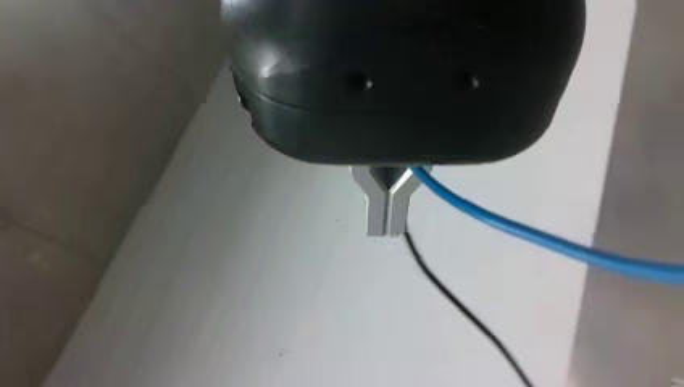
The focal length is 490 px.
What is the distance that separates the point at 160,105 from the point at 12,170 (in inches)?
25.83

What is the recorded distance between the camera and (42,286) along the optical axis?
1.965m

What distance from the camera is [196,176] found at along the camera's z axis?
2099 millimetres

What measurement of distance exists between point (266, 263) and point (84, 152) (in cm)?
101.2

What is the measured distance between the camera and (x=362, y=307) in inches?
47.98

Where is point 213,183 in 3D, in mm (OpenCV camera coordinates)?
(-542, -104, 1987)

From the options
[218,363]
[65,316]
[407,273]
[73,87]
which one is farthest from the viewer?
[65,316]

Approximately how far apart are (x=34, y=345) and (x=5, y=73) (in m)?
1.066

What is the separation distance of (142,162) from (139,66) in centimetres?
41.0

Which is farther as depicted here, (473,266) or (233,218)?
(233,218)

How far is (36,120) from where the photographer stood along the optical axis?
182.8 cm

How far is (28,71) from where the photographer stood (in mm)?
1778

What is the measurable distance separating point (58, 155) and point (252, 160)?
29.74 inches

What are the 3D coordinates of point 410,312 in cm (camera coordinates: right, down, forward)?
(14.4, 23.7, 112.3)

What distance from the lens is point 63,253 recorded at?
2006mm

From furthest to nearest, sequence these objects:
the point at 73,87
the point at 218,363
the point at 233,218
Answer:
the point at 73,87 → the point at 233,218 → the point at 218,363

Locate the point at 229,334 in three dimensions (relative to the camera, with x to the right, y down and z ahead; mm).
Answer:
(-353, 378, 1475)

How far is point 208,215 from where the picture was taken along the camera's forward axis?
188.7 centimetres

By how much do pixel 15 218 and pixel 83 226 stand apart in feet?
0.847

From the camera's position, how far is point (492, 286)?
98.9cm

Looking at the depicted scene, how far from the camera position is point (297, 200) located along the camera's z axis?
1604 millimetres

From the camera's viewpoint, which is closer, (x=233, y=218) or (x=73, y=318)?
(x=233, y=218)
